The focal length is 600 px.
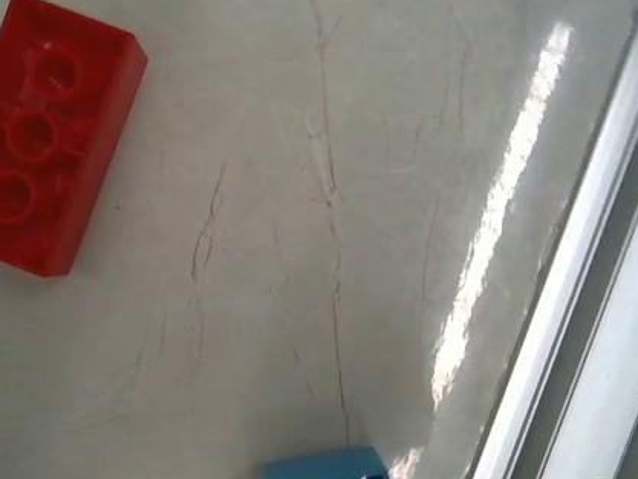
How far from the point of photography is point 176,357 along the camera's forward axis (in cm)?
16.5

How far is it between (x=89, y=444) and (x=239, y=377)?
0.05 meters

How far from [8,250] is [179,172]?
0.164 feet

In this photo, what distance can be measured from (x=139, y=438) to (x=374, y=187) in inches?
3.82

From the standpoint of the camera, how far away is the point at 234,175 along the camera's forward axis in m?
0.17

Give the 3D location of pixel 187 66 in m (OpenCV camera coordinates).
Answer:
(-0.037, -0.048, 0.168)

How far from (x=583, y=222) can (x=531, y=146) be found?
0.03 metres

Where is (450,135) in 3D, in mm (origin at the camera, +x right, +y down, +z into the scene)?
(36, -29, 174)

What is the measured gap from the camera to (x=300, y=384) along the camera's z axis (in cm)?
16.7

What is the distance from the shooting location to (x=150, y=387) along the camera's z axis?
0.538 feet

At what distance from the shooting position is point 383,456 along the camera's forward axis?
16.8 centimetres

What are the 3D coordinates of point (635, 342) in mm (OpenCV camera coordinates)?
(89, 29, 176)

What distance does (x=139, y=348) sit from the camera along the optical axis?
6.46 inches

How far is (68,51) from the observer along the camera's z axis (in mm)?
145

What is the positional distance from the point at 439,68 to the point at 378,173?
34mm

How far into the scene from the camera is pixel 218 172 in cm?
16.8

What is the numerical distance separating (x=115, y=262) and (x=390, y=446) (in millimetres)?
94

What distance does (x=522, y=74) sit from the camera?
0.577ft
